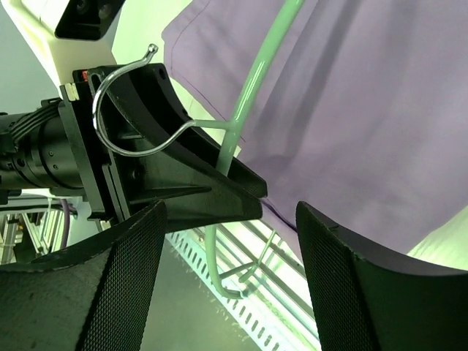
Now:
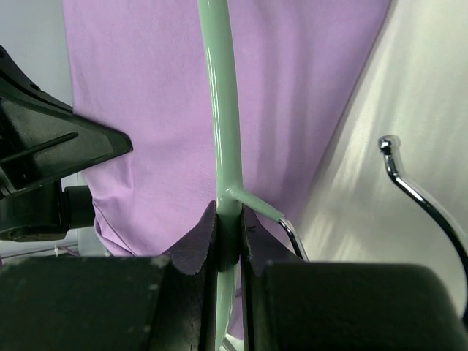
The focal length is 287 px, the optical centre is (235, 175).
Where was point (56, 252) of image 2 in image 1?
[49, 202]
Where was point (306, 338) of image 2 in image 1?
on the gripper
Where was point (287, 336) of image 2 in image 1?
on the gripper
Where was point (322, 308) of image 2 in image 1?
on the gripper
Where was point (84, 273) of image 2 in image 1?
on the gripper
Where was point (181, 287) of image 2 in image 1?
on the gripper
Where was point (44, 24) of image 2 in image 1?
out of view
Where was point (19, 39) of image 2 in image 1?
out of view
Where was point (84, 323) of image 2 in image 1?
on the gripper
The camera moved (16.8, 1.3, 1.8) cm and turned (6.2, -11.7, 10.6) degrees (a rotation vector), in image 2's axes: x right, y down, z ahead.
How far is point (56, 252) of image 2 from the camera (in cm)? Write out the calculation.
In image 1: (49, 202)
Lens distortion: small
Corrected for the turn = (49, 202) rotated by (-6.2, 11.7, -10.6) degrees = (130, 256)
Disparity in x = 130 − 56 = 74 px
Pixels from centre = 130 − 235 = -105 px
Depth = (focal length × move right − pixels from centre × move ahead) ÷ disparity = (287 × 16.8 − (-105) × 1.8) ÷ 74 = (4821.6 − (-189)) ÷ 74 = 5010.6 ÷ 74 = 67.7 cm
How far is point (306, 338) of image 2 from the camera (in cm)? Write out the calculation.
In image 1: it moves with the camera, so can't triangulate
Depth by eye ≈ 2.9 cm
